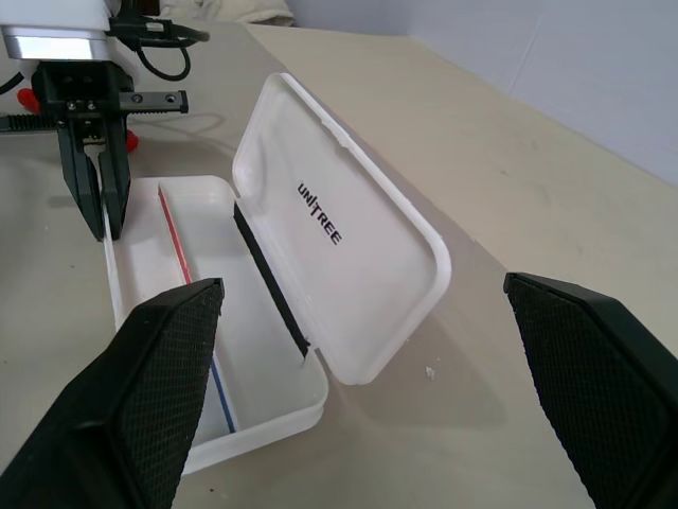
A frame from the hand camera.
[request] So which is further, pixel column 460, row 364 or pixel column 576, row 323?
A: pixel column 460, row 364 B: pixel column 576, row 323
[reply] A
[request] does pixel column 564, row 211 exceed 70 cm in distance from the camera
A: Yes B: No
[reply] B
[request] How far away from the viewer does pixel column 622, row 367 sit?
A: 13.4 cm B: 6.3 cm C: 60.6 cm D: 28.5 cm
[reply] B
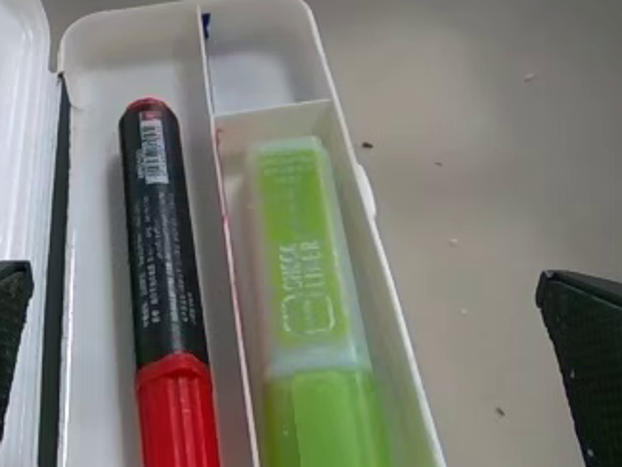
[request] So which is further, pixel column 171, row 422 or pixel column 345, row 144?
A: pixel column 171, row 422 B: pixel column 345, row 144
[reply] B
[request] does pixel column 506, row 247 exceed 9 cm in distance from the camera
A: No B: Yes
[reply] B
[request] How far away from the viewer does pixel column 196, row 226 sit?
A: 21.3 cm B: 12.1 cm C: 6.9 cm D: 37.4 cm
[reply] A
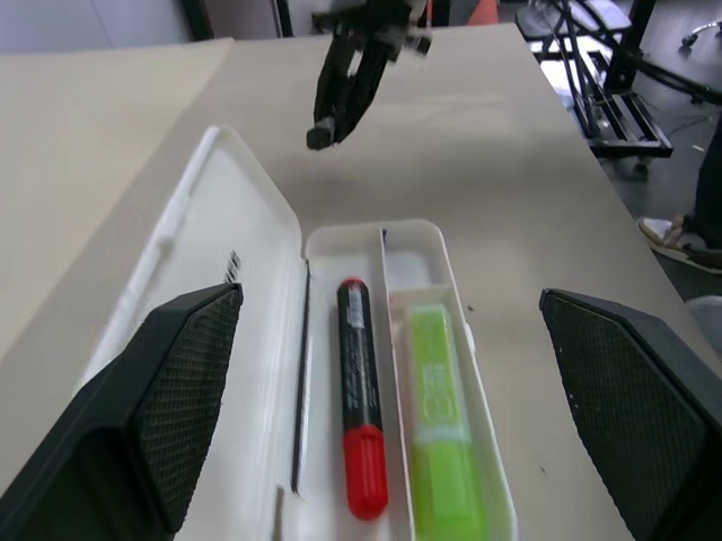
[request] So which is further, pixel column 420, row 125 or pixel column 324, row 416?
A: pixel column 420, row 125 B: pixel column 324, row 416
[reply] A
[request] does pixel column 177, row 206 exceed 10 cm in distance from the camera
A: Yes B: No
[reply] A
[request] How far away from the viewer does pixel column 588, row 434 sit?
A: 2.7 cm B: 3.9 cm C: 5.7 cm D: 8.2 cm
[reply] D
